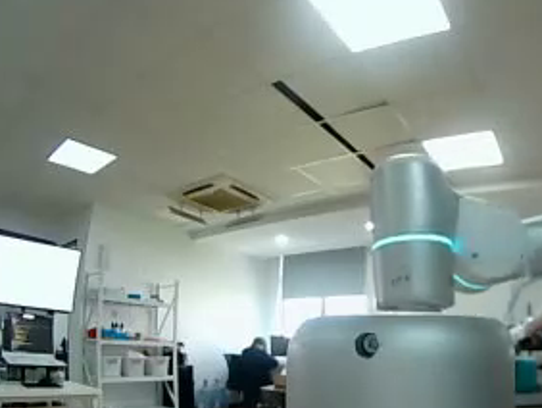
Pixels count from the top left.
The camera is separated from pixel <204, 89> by 9.2 feet.
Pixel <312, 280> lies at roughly 18.6 feet from the camera.
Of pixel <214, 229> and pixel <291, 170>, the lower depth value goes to pixel <291, 170>.
